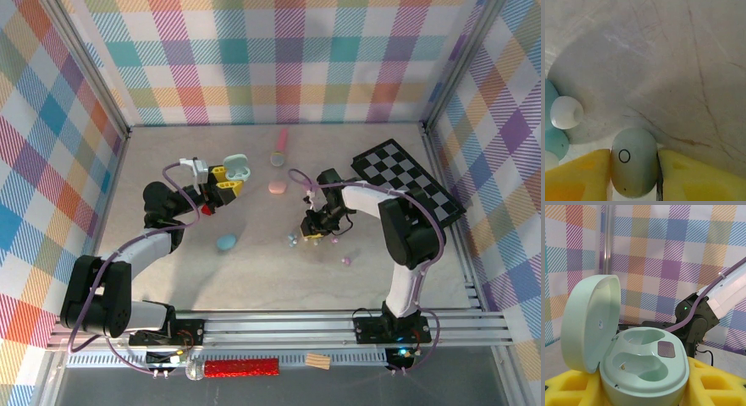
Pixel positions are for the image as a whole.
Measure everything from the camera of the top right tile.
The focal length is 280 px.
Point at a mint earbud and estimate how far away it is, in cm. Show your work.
Location: (634, 160)
Edge pixels: (633, 128), (636, 197)
Apparent span = √((636 − 633)² + (197 − 128)²) = 69 px
Real span ≈ 2.2 cm
Distance from the camera = focal length × real span ÷ apparent span = 280 × 2.2 ÷ 69 = 8.9 cm
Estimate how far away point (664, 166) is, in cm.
7.8
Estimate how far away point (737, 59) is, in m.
0.07
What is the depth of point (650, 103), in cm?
9.0
